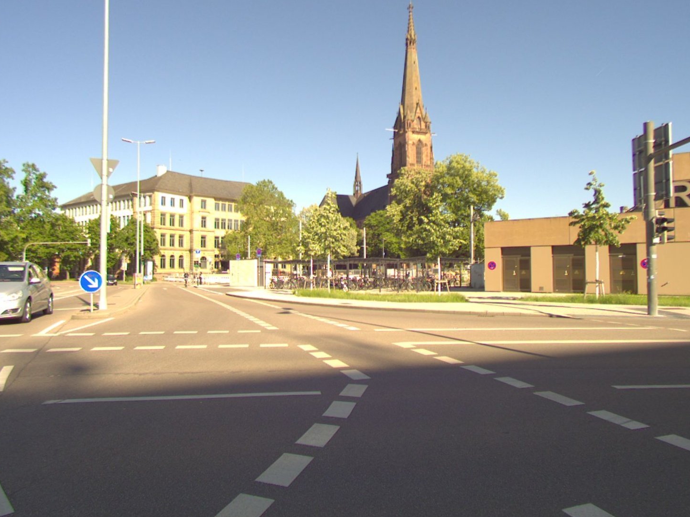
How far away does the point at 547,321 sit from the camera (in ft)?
43.6

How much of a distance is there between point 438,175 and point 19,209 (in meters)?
59.3

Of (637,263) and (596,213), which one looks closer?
(596,213)

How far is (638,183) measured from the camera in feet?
56.5

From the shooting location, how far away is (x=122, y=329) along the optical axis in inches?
411

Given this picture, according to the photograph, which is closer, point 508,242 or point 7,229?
point 508,242

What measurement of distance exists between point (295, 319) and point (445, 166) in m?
69.6

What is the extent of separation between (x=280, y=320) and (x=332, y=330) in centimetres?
257

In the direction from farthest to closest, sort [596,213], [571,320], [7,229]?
[7,229]
[596,213]
[571,320]

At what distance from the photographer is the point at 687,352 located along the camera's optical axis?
8.28 m

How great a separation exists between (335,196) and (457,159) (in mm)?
56401

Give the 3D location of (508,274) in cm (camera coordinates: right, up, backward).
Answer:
(1051, -98, -3119)

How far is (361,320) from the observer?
13.0 metres

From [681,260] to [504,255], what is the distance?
9.11 m

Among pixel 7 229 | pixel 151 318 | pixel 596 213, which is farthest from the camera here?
pixel 7 229

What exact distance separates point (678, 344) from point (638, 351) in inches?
50.4

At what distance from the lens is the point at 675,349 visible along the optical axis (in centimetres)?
848

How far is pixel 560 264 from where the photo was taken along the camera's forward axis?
97.2 ft

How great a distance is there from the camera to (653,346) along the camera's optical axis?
28.8 ft

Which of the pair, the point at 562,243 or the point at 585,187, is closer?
the point at 585,187

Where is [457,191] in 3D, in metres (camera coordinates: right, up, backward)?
(18.68, 10.85, -79.78)

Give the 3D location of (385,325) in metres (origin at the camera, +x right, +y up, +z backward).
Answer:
(0.97, -1.58, -11.59)

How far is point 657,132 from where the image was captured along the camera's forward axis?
1608cm
